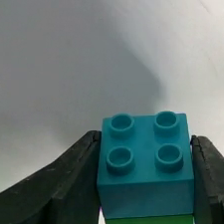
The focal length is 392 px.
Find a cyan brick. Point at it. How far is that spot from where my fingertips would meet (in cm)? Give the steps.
Where the fingertips would meet: at (148, 143), depth ≈ 14.9 cm
Cyan brick: at (145, 173), depth ≈ 12.7 cm
Forward = object depth - fingertip depth = 12.7 - 14.9 = -2.2 cm
Right of the fingertips ≈ 0.0 cm
Down from the fingertips ≈ 0.7 cm
Total distance = √(forward² + right² + down²) = √((-2.2)² + 0.0² + 0.7²) = 2.3 cm
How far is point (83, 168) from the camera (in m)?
0.109
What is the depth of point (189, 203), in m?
0.133
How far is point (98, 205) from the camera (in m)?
0.130
